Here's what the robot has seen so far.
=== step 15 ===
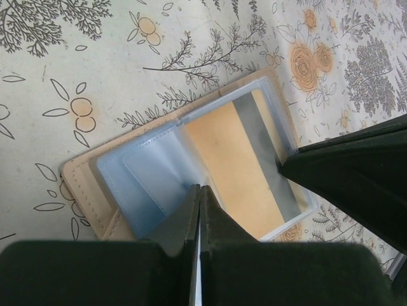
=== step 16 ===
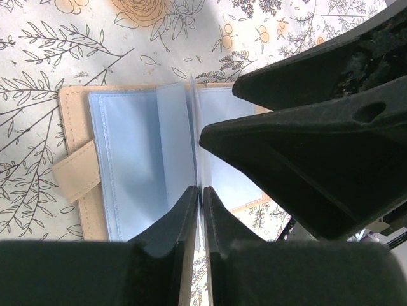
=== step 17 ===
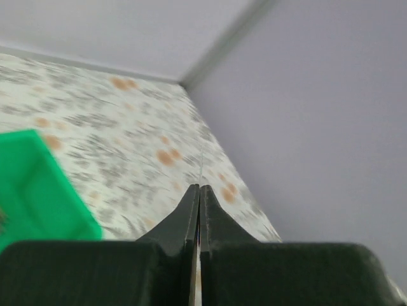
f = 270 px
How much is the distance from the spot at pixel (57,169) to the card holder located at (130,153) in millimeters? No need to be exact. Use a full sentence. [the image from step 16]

Going straight from the spot at pixel (57,169) to the card holder located at (130,153) covers 42 mm.

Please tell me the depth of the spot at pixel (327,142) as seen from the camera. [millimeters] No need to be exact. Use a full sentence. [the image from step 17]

The z-distance from the camera to the spot at pixel (327,142) is 681 mm.

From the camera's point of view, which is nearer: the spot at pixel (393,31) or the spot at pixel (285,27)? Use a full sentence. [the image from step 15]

Of the spot at pixel (393,31) and the spot at pixel (285,27), the camera is closer to the spot at pixel (285,27).

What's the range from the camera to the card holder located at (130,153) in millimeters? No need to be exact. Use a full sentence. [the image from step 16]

Judging by eye, the card holder located at (130,153) is 169 mm from the camera.

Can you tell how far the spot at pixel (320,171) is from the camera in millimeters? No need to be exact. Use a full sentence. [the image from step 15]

The camera is separated from the spot at pixel (320,171) by 156 mm.

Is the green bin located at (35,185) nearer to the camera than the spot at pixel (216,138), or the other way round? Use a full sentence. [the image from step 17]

Of the spot at pixel (216,138) and the green bin located at (35,185), the shallower in depth is the green bin located at (35,185).

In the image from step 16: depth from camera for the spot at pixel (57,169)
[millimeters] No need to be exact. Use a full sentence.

The camera is separated from the spot at pixel (57,169) by 147 mm.

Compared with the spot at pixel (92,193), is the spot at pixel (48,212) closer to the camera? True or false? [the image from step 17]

true

